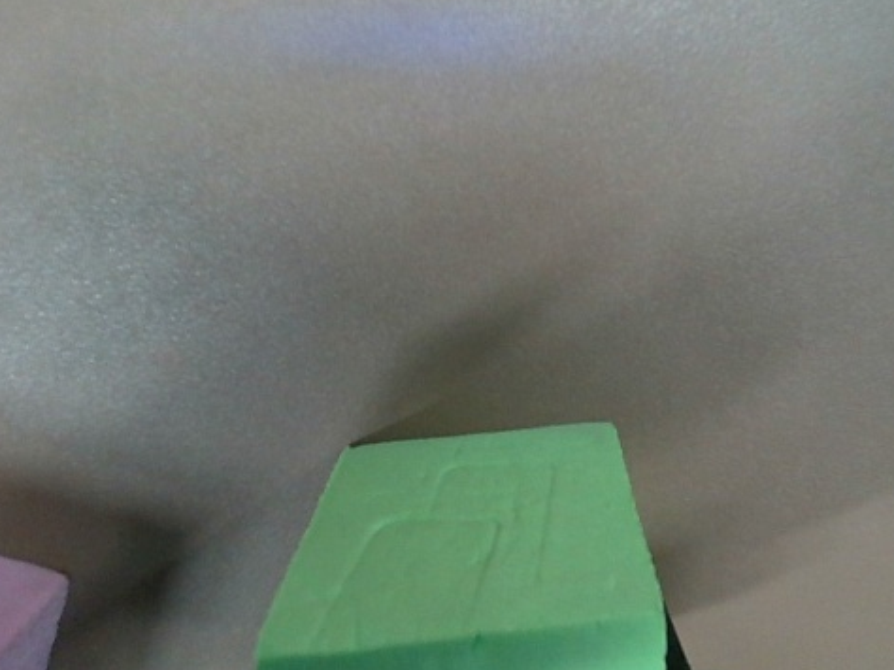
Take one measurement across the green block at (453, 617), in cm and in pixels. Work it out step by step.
True span ≈ 5.8 cm
Opposite edges: (268, 617), (662, 617)
Apparent span = 662 − 268 = 394 px
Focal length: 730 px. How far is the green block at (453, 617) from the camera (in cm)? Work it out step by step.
Distance = focal length × true span / apparent span = 730 × 5.8 / 394 = 10.7 cm
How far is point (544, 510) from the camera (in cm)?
12.8
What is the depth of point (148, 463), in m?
0.158
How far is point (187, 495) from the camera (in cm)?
16.2
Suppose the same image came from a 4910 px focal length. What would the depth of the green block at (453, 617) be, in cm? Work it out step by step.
Distance = focal length × true span / apparent span = 4910 × 5.8 / 394 = 72.3 cm
